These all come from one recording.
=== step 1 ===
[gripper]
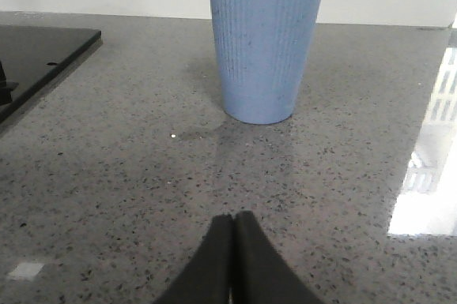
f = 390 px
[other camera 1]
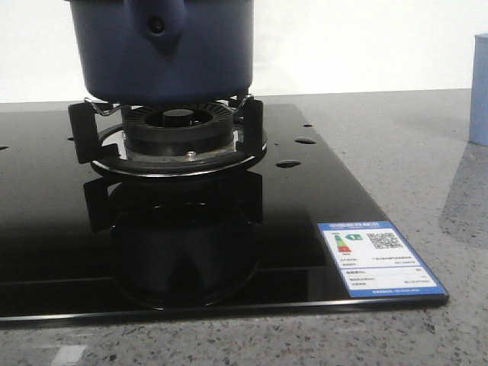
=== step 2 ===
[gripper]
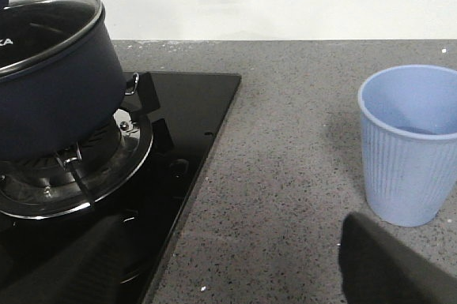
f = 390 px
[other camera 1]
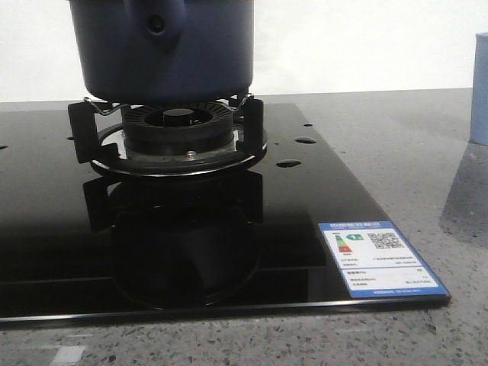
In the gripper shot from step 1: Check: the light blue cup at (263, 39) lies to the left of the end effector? nope
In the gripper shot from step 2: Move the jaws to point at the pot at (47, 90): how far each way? Shift 14.2 cm left and 0.0 cm up.
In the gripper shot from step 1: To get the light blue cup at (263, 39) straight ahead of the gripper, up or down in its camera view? It has to go up to point at the light blue cup at (263, 39).
